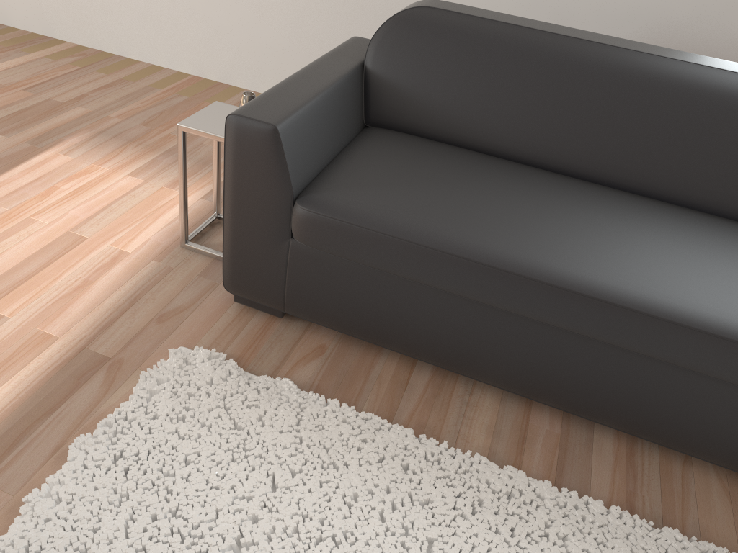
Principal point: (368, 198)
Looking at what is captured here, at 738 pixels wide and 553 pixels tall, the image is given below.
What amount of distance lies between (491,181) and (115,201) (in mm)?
1414

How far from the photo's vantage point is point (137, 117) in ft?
9.96

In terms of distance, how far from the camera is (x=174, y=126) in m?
3.00

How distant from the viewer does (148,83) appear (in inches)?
134

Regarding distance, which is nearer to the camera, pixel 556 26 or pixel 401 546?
pixel 401 546

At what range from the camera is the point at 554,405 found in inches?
67.0

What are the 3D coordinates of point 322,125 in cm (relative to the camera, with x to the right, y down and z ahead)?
(-14, -21, 185)

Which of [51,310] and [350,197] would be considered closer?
[350,197]

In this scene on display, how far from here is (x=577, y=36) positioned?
6.64 feet

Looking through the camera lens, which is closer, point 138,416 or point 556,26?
point 138,416

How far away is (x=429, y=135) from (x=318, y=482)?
3.62 feet

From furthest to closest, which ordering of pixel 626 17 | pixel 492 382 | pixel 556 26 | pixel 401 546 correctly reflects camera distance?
pixel 626 17, pixel 556 26, pixel 492 382, pixel 401 546

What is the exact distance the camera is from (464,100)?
2031mm

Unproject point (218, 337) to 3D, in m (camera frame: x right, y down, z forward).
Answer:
(-0.44, 0.41, 1.85)

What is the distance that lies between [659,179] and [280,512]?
4.55 ft

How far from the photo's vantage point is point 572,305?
59.4 inches

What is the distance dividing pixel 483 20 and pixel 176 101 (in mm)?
1794

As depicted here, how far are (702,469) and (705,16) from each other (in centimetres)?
181

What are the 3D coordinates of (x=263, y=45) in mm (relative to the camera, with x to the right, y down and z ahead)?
(-558, -807, 3354)

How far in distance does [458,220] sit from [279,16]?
1.99 m

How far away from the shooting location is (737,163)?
1839mm

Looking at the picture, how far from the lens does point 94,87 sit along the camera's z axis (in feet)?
10.7

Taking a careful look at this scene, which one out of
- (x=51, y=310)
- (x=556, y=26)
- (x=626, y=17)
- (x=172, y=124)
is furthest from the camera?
(x=172, y=124)
